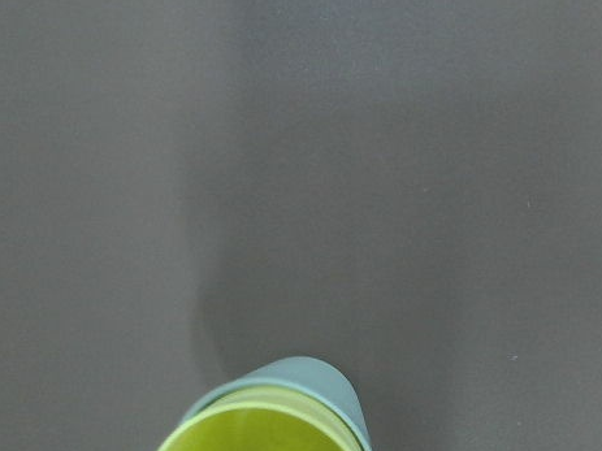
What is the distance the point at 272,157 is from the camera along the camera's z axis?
30.5 cm

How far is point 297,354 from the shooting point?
0.994 feet

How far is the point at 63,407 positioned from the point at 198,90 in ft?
0.586

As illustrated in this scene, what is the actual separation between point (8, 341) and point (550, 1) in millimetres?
326

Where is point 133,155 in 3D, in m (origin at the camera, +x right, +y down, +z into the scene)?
(-0.087, -0.036, 0.312)

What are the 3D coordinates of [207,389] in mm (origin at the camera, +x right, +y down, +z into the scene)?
(-48, 83, 308)

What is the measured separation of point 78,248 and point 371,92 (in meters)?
0.171

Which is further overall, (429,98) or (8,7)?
(8,7)

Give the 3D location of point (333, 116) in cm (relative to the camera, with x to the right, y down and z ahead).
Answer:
(1.6, -5.5, 30.2)

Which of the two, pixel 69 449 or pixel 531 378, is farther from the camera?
pixel 69 449

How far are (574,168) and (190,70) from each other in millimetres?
198

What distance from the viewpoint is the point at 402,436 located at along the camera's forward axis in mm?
298

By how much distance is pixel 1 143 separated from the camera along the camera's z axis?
319 millimetres

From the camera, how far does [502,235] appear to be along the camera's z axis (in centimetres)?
29.4

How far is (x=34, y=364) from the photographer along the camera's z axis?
0.316 metres

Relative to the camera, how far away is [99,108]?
0.313 metres

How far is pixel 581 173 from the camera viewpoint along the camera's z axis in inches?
11.43

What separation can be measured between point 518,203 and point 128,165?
7.81 inches

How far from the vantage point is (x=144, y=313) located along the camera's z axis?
311mm

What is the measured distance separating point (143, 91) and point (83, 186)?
5.9 centimetres
